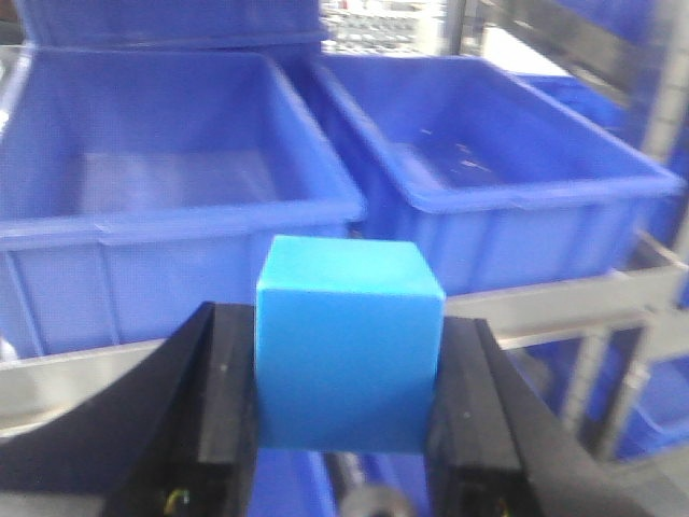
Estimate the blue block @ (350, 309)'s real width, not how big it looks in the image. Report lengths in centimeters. ~3.4 centimeters
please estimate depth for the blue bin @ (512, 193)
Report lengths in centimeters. ~59.6 centimeters
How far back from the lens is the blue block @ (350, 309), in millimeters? ~96 millimeters
